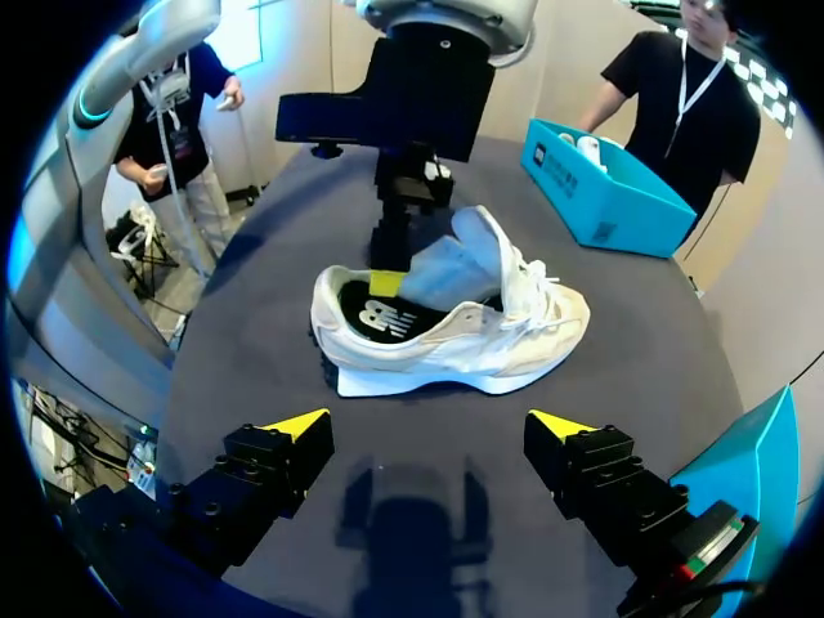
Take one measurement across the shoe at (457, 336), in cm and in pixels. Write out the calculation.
Physical size: about 14.0 cm
Edges: (420, 253), (480, 389)
Size in the image = sqrt((480 - 420)^2 + (389 - 253)^2) = 149 px
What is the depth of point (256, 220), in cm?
42.6
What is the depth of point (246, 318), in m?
0.299
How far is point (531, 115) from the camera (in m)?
1.300
